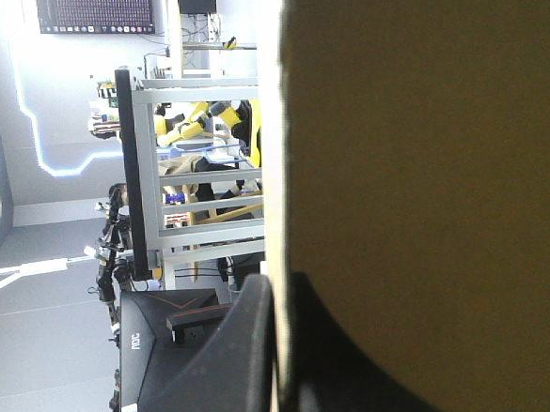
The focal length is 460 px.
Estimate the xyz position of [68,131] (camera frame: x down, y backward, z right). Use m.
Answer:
(-0.721, -4.488, -1.997)

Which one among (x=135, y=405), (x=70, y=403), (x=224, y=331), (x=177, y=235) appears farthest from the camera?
(x=70, y=403)

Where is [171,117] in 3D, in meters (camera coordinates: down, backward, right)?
(-0.656, -3.416, -0.765)

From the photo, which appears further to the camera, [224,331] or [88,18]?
[88,18]

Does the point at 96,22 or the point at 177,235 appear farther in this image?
the point at 96,22

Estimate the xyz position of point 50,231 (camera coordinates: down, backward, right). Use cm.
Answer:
(23.8, -444.0, -212.4)

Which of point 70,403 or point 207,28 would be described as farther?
point 207,28

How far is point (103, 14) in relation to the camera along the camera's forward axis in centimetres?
432.6

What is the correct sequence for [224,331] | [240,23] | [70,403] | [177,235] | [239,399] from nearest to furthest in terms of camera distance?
[239,399]
[224,331]
[177,235]
[70,403]
[240,23]

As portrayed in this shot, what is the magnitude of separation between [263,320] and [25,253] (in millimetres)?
4605

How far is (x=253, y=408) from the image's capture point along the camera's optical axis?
0.064m

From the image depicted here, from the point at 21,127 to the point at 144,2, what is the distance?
5.448ft

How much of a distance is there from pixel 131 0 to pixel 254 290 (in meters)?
4.885

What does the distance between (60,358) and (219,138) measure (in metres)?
1.835

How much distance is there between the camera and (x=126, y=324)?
1371 mm

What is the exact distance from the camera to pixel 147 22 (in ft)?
14.579

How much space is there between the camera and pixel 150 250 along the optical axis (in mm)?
1560

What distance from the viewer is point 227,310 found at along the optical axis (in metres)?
1.333

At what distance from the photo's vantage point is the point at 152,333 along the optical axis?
1.341 meters

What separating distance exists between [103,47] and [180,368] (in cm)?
394.0

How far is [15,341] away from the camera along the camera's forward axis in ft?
10.564

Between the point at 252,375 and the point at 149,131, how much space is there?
1.466 meters

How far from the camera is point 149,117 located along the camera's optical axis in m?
1.464
